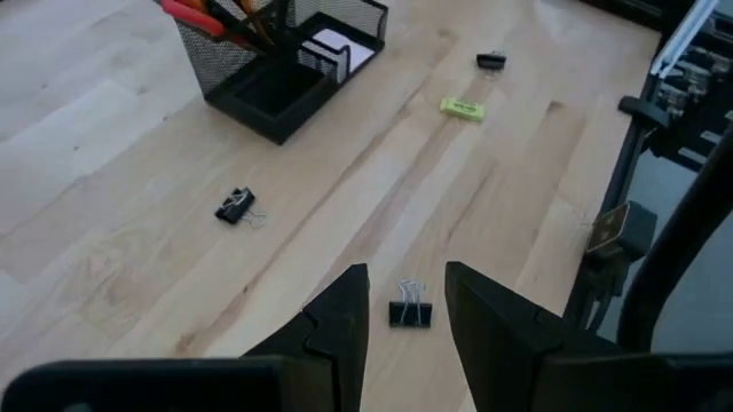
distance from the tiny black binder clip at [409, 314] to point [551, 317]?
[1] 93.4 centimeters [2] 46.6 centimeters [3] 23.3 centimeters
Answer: [3] 23.3 centimeters
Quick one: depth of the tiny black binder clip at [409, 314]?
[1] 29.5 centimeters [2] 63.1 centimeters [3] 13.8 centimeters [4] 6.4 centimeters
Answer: [1] 29.5 centimeters
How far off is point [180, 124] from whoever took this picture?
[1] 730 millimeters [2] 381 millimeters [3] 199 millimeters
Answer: [2] 381 millimeters
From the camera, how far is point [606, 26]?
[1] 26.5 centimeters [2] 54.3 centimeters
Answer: [2] 54.3 centimeters
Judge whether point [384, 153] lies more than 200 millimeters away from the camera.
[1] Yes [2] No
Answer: [1] Yes
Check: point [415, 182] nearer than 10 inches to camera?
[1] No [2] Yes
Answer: [1] No
